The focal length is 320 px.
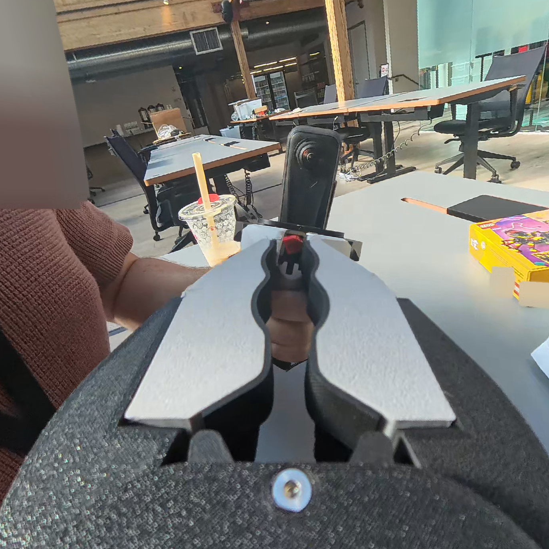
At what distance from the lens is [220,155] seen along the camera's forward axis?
1.886 meters

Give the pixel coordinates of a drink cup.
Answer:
(213, 228)

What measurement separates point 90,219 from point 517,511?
0.392 metres

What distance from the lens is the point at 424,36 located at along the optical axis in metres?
4.468

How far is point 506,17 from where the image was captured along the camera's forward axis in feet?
11.134

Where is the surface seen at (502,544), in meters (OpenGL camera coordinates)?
(0.031, -0.037, -0.043)

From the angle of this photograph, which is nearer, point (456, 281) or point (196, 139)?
point (456, 281)

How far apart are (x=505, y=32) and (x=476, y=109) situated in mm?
2387

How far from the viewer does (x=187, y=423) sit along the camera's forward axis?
0.064 m

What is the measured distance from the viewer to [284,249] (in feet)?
0.466

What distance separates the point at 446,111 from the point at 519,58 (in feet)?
7.019

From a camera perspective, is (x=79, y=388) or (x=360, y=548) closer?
(x=360, y=548)

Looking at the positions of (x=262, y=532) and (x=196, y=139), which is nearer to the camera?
(x=262, y=532)

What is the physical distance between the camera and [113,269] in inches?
14.58

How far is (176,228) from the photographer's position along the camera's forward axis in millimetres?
3440

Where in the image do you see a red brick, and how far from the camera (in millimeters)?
[291, 242], 141 millimeters

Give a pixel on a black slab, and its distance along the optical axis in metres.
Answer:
(488, 207), 0.565 metres

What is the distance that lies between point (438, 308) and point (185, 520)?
384 mm

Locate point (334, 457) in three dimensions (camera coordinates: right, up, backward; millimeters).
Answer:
(48, -144, -256)

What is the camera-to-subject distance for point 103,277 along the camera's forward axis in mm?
362
